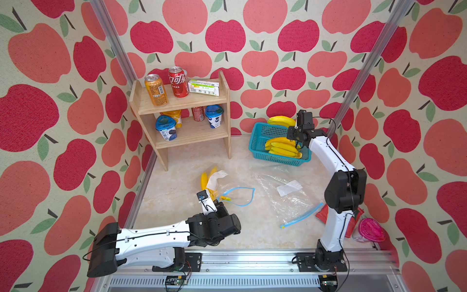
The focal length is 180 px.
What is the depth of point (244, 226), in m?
0.86
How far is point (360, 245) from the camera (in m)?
0.80
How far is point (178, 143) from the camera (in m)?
0.92
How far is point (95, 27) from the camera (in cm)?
72.1
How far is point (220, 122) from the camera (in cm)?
97.7
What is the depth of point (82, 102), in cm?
63.6
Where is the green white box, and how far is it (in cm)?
(197, 87), 78.3 cm
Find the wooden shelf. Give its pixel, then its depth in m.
(191, 132), 0.974 m
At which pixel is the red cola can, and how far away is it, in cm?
(179, 86), 74.8 cm
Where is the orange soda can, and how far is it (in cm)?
(155, 84), 66.8 cm
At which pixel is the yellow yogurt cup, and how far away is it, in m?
(175, 114), 0.905 m
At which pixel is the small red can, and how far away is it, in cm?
(198, 113), 96.2 cm
